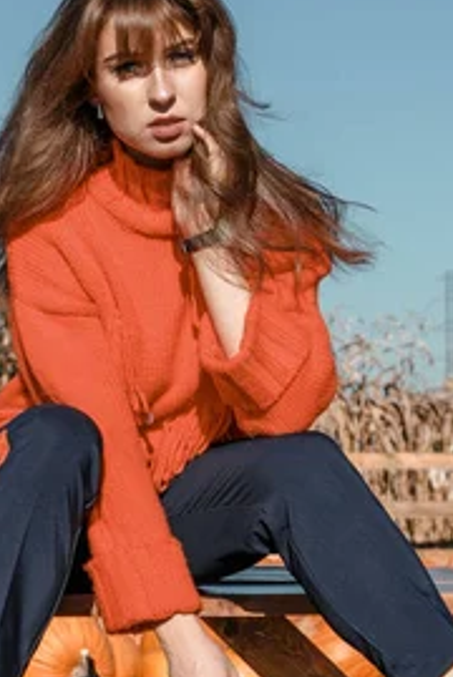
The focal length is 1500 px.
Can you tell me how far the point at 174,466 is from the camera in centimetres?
271

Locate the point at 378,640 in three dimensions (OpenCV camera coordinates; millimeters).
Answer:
(221, 436, 2146)

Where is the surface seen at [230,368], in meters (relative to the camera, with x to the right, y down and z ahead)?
(0.01, 0.05, 2.52)

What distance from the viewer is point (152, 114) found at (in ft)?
8.69

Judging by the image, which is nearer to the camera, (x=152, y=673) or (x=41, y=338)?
(x=41, y=338)

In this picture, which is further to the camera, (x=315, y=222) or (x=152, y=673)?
(x=152, y=673)

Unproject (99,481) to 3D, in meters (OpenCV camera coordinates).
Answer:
(-0.20, 0.22, 2.30)

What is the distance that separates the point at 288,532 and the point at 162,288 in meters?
0.59

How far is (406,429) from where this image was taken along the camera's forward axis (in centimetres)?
1432

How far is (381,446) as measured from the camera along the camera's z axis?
1408 cm

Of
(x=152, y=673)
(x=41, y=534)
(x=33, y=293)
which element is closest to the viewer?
(x=41, y=534)

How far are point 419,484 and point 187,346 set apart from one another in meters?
11.0

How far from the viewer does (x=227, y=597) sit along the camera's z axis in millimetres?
2360

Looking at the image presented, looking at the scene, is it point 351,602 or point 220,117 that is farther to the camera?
point 220,117

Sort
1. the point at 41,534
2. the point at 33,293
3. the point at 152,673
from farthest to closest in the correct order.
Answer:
the point at 152,673 → the point at 33,293 → the point at 41,534

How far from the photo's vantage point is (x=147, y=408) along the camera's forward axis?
267 cm

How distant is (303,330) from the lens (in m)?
2.60

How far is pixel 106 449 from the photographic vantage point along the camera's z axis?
2.34 metres

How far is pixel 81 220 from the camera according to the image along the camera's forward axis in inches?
105

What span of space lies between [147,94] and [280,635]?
958 mm

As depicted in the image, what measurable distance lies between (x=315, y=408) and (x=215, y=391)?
229 mm

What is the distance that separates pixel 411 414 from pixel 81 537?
12151 millimetres

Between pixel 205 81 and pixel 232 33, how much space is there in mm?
100
